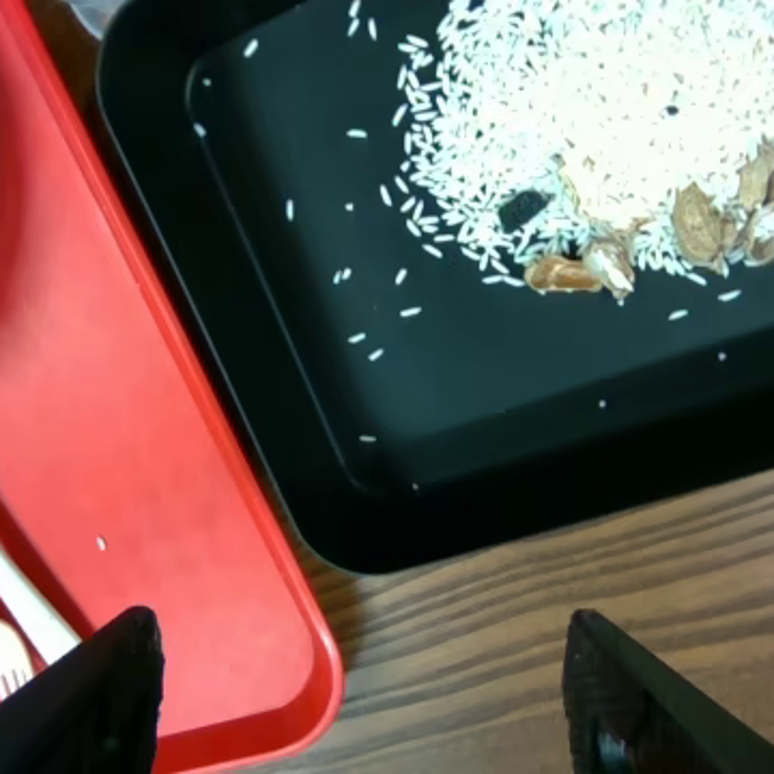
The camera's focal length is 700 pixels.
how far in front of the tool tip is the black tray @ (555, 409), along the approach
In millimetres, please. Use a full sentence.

The fingertips would draw even with the black tray @ (555, 409) after a forward move of 144 mm.

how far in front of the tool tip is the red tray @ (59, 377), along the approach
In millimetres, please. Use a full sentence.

The fingertips would draw even with the red tray @ (59, 377) after a forward move of 173 mm.

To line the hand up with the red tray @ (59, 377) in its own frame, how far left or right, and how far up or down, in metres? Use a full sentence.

Aligning the claw with the red tray @ (59, 377) in gripper coordinates takes 0.118 m to the left and 0.037 m down.

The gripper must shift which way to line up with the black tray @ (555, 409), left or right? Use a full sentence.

With the gripper as reference, the black tray @ (555, 409) sits to the right.

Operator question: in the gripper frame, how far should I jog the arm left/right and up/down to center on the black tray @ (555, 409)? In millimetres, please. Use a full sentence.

In the end effector's frame, pointing the fingers straight at the black tray @ (555, 409) calls for a shift of 66 mm to the right and 37 mm down.

